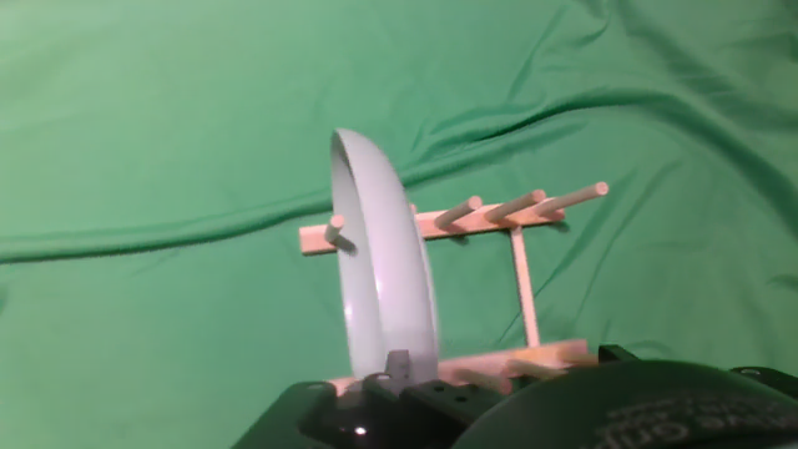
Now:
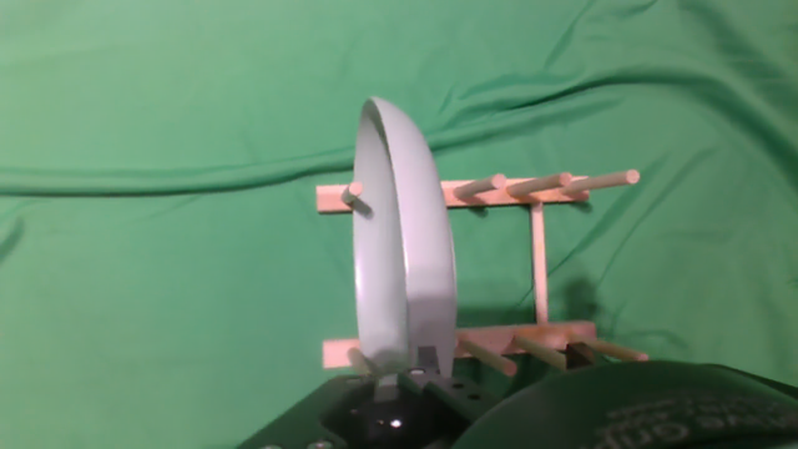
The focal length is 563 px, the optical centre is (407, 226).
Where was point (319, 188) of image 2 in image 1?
[302, 230]
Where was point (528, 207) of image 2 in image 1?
[507, 232]
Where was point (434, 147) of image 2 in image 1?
[409, 180]
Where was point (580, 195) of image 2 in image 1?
[555, 214]
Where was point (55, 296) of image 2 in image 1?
[42, 360]
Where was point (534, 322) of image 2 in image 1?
[525, 344]
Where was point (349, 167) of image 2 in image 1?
[330, 206]
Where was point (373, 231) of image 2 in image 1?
[358, 267]
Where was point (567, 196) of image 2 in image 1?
[544, 217]
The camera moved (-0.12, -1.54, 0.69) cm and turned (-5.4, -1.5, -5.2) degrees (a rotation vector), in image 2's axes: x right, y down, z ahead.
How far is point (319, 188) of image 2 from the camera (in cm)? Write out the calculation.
Match in image 1: (302, 230)
Lens distortion: small
Without the rotation = (302, 230) rotated by (5.4, 1.5, 5.2) degrees = (319, 168)
Parallax in y = 168 - 188 = -20 px
Pixels from centre = 168 - 226 = -58 px
Depth = (focal length · move down - pixels from centre · move ahead) / parallax = (563 · (-1.54) - (-58) · 0.69) / (-20) = (-867.02 - (-40.02)) / (-20) = -827 / (-20) = 41.4 cm
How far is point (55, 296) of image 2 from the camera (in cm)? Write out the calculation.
Match in image 1: (42, 360)
Lens distortion: small
Without the rotation = (42, 360) rotated by (5.4, 1.5, 5.2) degrees = (60, 272)
Parallax in y = 272 - 296 = -24 px
Pixels from centre = 272 - 226 = 46 px
Depth = (focal length · move down - pixels from centre · move ahead) / parallax = (563 · (-1.54) - 46 · 0.69) / (-24) = (-867.02 - 31.74) / (-24) = -898.76 / (-24) = 37.4 cm
